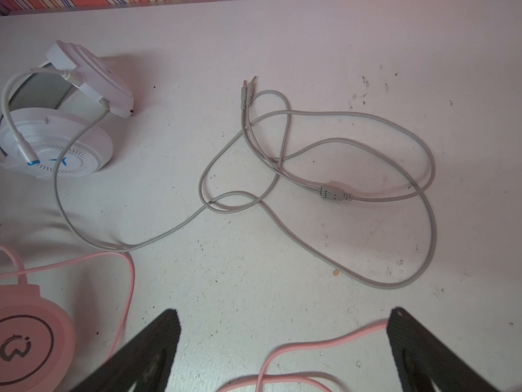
Moving forward 10 cm along where it's aimed, does the hand stay short of the white headphones?
Options: No | Yes
Yes
Which way and how far, horizontally and vertically, to line the fingers up with the white headphones?
Options: right 25.8 cm / up 5.7 cm | left 25.8 cm / down 5.7 cm | right 25.8 cm / down 5.7 cm | left 25.8 cm / up 5.7 cm
left 25.8 cm / up 5.7 cm
